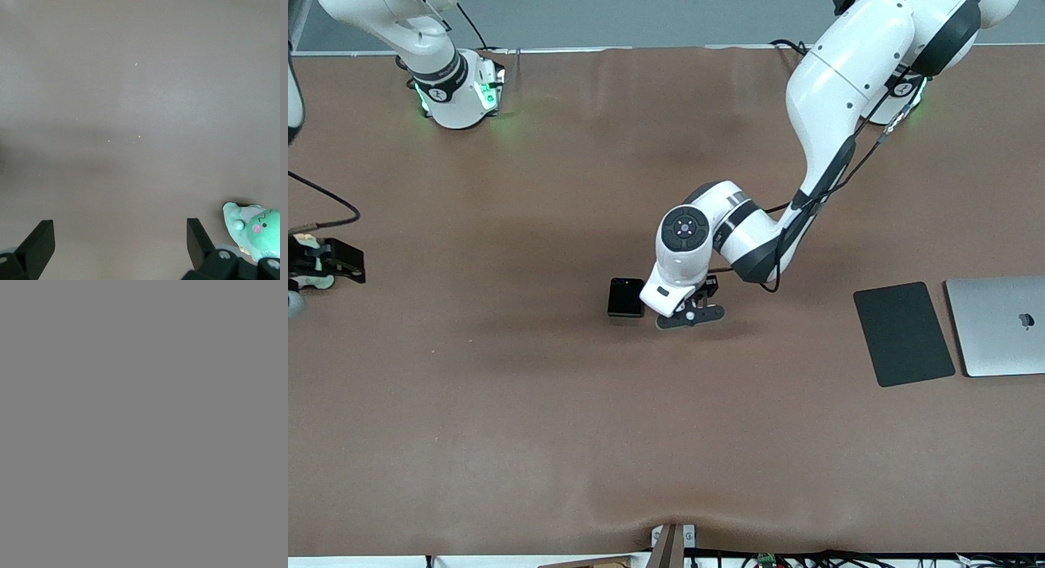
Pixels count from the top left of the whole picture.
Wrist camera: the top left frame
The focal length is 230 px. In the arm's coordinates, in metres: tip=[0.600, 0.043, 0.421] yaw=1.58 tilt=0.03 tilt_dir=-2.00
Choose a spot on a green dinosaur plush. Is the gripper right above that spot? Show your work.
Green dinosaur plush: at (265, 230)
Spot straight below the gripper: (134, 146)
Error right in the picture ≈ 0.267 m
Error up in the picture ≈ -0.151 m
Picture right, in the arm's axes = (cos(yaw), sin(yaw)) = (cos(1.58), sin(1.58)) = (-0.009, 1.000)
Picture up, in the arm's axes = (-sin(yaw), cos(yaw)) = (-1.000, -0.009)
Move = error right × picture right + error up × picture up = 0.267 × (-0.009, 1.000) + (-0.151) × (-1.000, -0.009) = (0.149, 0.268) m
Target = tip + move = (0.600, 0.043) + (0.149, 0.268) = (0.749, 0.311) m
Distance to move = √(0.149² + 0.268²) = 0.307 m
Lined up (within 0.02 m)? 0.307 ≥ 0.02, so no
